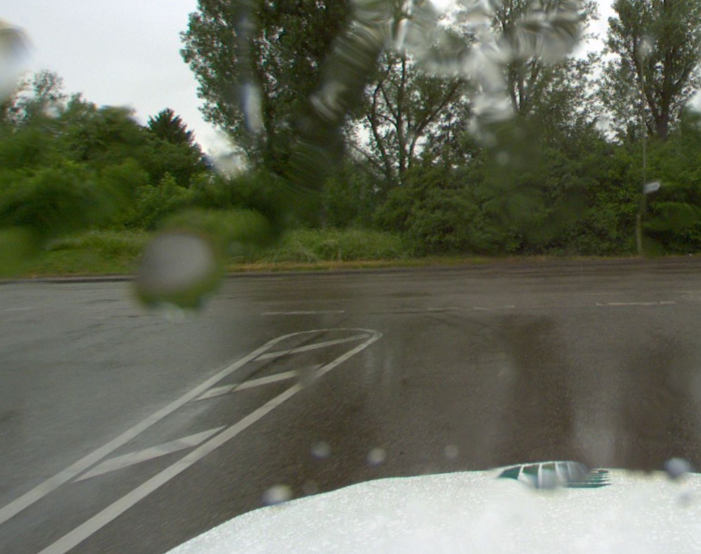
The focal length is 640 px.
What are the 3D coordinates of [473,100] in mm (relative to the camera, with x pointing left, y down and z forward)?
(-10518, -14982, 54099)

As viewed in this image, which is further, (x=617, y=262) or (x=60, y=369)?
(x=617, y=262)

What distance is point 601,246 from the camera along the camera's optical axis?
22.8 metres

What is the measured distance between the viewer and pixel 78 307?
51.1 feet

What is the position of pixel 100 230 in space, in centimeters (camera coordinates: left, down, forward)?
(1115, -234, 3554)

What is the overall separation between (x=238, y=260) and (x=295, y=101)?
12172mm

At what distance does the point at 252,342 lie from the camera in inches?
378

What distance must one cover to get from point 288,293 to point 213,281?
11.0 m

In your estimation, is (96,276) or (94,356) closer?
(94,356)

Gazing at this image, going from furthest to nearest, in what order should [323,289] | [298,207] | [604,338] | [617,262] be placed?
[298,207]
[617,262]
[323,289]
[604,338]

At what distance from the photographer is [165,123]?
81.8 metres

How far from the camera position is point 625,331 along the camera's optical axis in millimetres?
8179

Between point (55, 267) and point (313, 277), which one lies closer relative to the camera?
point (313, 277)

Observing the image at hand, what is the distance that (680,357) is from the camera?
639 cm

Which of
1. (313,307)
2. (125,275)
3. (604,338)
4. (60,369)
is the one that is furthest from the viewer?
(125,275)

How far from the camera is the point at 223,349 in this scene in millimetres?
9161

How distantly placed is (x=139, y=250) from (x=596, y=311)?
69.6 ft

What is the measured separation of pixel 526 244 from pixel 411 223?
190 inches

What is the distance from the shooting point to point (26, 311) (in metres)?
15.5

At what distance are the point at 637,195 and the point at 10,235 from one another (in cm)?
2900

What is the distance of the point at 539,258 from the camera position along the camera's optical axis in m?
22.9

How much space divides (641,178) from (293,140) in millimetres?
19923

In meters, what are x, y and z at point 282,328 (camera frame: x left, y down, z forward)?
(0.89, 0.75, 10.52)
